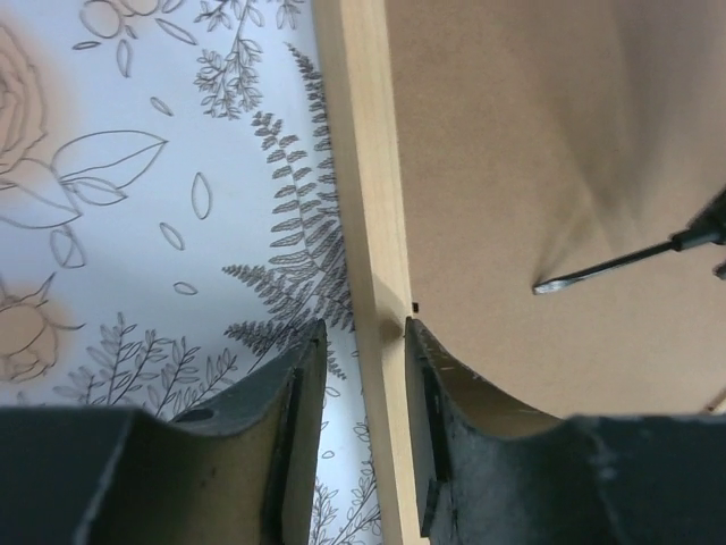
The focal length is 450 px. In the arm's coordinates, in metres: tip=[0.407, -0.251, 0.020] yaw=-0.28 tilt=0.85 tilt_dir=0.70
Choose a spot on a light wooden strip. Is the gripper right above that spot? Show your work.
Light wooden strip: pixel (352, 31)
Where the gripper would land: (350, 325)
Gap right in the image ≈ -0.007 m
Gap up in the image ≈ 0.091 m
Image right, in the arm's axes = (cos(yaw), sin(yaw)) = (cos(-0.28), sin(-0.28)) = (0.961, -0.276)
Image up, in the arm's axes = (-sin(yaw), cos(yaw)) = (0.276, 0.961)
Move = gap right * image right + gap up * image up = -0.007 * (0.961, -0.276) + 0.091 * (0.276, 0.961) = (0.018, 0.089) m
Goal = tip + move = (0.407, -0.251) + (0.018, 0.089) = (0.425, -0.162) m
Length of the move = sqrt(0.018^2 + 0.089^2) = 0.091 m
Lined up (within 0.02 m)? 0.091 >= 0.02, so no
